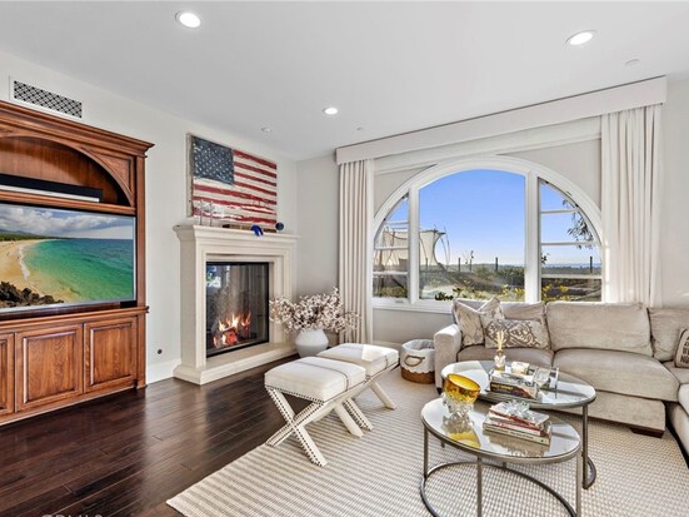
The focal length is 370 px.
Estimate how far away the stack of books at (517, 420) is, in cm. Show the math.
Opposite edges: (486, 415), (550, 429)
Physical size ≈ 34.2 cm
Size in pixels = √((550 − 486)² + (429 − 415)²) = 66 px
Distance from the camera = focal length × physical size / size in pixels = 370 × 34.2 / 66 = 191.7 cm
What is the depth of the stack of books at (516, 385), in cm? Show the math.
Opposite edges: (489, 380), (538, 389)
Physical size ≈ 31.0 cm
Size in pixels = √((538 − 489)² + (389 − 380)²) = 50 px
Distance from the camera = focal length × physical size / size in pixels = 370 × 31.0 / 50 = 229.4 cm
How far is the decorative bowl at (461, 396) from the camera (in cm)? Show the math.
Opposite edges: (457, 374), (457, 413)
Physical size ≈ 21.6 cm
Size in pixels = 413 − 374 = 39 px
Distance from the camera = focal length × physical size / size in pixels = 370 × 21.6 / 39 = 204.9 cm
